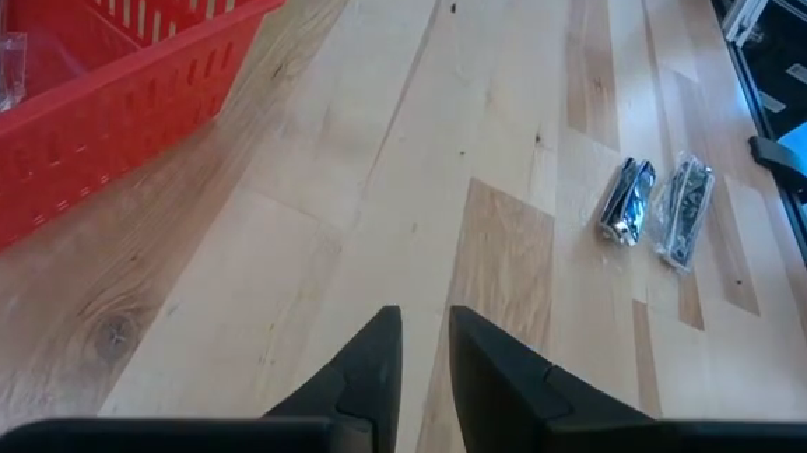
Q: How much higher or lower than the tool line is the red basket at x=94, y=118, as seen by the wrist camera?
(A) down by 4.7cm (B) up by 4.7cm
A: B
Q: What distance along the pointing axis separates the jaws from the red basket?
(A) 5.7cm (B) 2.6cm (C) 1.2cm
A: C
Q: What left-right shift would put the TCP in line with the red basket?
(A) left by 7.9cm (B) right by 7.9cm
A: A
